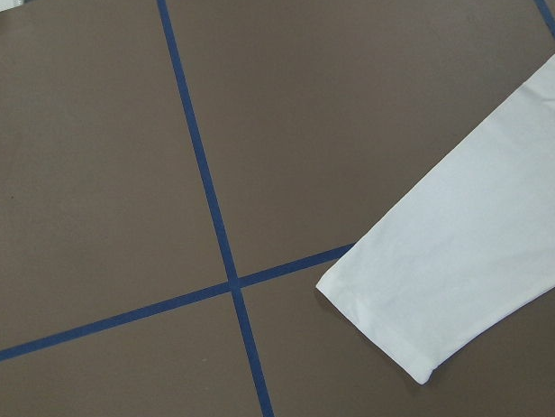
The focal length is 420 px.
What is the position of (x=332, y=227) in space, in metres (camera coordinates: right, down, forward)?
(0.054, 0.019, 0.416)

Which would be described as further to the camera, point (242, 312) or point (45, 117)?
point (45, 117)

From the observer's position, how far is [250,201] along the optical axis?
1.407 ft

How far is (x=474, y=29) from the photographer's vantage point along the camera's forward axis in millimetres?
450

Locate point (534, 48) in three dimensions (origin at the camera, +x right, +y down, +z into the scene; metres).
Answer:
(0.272, -0.169, 0.439)

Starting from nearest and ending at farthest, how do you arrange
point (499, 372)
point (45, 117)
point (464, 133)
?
point (499, 372) < point (464, 133) < point (45, 117)

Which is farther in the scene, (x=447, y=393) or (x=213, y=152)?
(x=213, y=152)

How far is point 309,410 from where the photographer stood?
380 mm

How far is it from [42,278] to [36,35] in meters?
0.29

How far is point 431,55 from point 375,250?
22.0 centimetres

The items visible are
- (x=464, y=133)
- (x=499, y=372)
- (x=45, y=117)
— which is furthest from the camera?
(x=45, y=117)

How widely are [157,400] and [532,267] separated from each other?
0.37 metres

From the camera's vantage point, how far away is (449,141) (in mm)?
425

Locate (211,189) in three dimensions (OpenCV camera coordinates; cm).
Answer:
(-6.9, -2.0, 43.5)

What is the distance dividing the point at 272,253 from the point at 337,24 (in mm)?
263

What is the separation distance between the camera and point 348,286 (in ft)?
1.31

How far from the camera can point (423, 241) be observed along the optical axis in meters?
0.40

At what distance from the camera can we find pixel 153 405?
392 mm

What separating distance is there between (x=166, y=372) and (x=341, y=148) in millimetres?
279

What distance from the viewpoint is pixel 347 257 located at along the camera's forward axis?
406 mm

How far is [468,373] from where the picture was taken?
375 millimetres

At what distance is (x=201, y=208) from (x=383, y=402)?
0.25 m

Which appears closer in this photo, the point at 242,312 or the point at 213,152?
the point at 242,312
